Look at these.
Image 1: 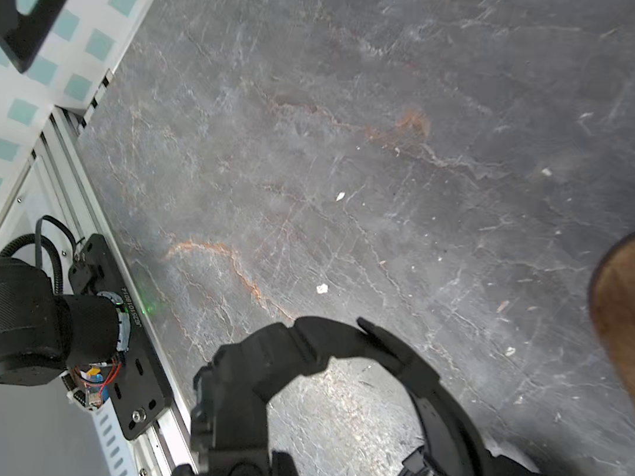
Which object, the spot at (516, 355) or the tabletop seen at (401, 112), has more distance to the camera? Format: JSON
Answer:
{"answer": "tabletop seen at (401, 112)"}
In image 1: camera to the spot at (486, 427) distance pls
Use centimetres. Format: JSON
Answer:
{"answer_cm": 22.8}
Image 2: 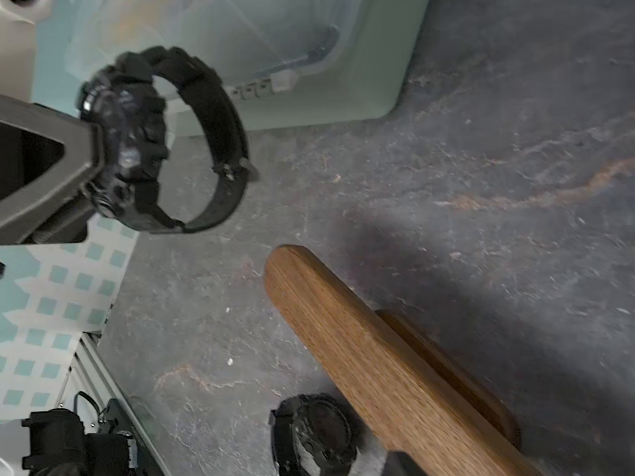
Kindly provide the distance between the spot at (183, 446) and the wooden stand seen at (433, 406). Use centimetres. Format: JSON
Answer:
{"answer_cm": 34.6}
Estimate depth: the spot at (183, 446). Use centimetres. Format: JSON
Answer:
{"answer_cm": 44.2}
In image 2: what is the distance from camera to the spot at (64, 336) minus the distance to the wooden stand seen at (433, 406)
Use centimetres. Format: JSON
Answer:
{"answer_cm": 45.0}
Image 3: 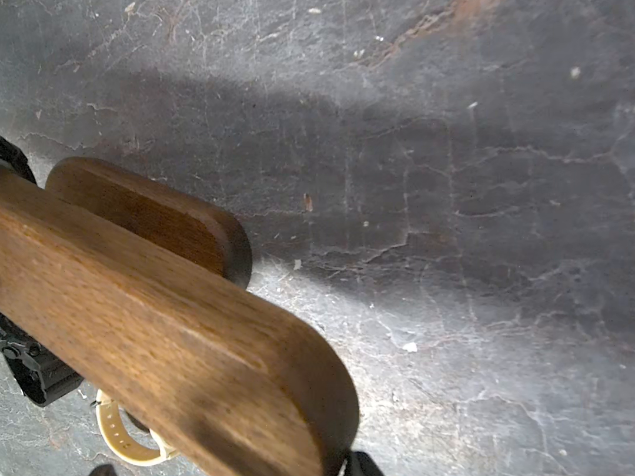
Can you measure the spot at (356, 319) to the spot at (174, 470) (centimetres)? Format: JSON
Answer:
{"answer_cm": 14.0}
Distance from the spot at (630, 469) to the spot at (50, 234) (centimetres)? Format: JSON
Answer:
{"answer_cm": 19.3}
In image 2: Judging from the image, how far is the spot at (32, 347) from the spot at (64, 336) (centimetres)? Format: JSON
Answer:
{"answer_cm": 6.1}
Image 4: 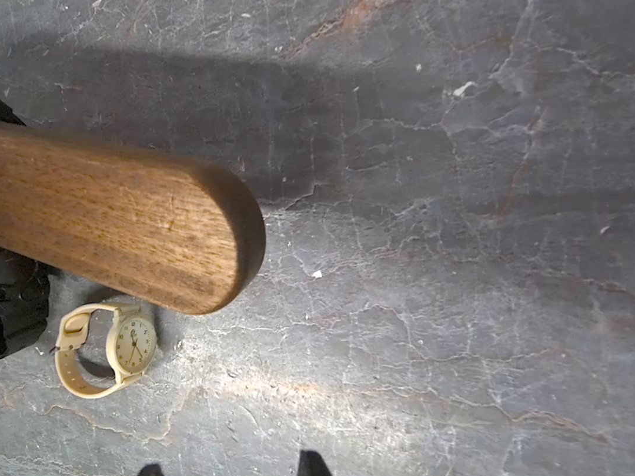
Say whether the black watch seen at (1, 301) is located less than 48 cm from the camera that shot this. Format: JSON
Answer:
{"answer": true}
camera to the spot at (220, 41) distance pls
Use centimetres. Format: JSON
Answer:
{"answer_cm": 20.8}
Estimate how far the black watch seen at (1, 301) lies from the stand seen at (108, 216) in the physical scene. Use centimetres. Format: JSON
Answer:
{"answer_cm": 13.6}
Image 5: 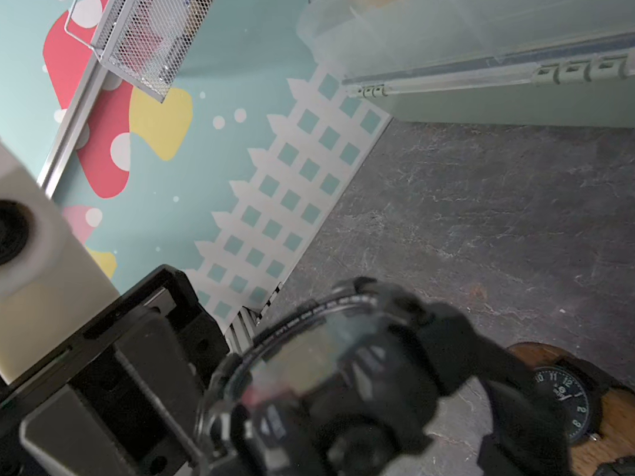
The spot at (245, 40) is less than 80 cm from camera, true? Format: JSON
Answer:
{"answer": true}
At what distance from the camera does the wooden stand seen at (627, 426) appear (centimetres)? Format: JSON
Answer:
{"answer_cm": 22.6}
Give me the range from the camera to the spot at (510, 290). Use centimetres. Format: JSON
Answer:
{"answer_cm": 40.2}
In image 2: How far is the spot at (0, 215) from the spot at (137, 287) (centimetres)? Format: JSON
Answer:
{"answer_cm": 50.6}
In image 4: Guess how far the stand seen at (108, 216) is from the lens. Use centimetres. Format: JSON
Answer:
{"answer_cm": 13.0}
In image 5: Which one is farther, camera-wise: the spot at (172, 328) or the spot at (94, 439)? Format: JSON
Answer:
{"answer": "spot at (172, 328)"}
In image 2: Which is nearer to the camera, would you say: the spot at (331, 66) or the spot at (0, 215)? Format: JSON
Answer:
{"answer": "spot at (0, 215)"}
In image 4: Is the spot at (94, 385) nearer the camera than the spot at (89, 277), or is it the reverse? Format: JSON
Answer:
{"answer": "spot at (89, 277)"}
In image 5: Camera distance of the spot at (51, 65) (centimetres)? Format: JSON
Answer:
{"answer_cm": 52.1}
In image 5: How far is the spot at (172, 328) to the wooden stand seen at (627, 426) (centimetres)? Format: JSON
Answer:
{"answer_cm": 22.5}
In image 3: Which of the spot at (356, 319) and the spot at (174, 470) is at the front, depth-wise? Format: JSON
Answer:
{"answer": "spot at (356, 319)"}
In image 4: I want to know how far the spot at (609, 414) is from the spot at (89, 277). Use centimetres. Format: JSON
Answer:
{"answer_cm": 21.3}
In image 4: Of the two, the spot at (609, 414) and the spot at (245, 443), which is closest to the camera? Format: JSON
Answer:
{"answer": "spot at (609, 414)"}
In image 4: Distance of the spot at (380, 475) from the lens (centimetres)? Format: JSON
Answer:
{"answer_cm": 20.0}
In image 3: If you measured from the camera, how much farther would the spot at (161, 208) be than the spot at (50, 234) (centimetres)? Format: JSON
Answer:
{"answer_cm": 6.7}
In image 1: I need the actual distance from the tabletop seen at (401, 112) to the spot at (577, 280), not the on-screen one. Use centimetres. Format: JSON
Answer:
{"answer_cm": 12.7}
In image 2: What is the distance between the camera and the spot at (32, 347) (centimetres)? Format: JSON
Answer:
{"answer_cm": 63.4}
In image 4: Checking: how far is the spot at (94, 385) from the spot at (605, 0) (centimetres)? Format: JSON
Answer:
{"answer_cm": 30.6}
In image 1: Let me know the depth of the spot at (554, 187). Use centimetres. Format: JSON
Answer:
{"answer_cm": 23.4}
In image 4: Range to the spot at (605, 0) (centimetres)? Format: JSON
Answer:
{"answer_cm": 18.1}
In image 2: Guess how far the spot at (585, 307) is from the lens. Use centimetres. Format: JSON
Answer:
{"answer_cm": 28.3}
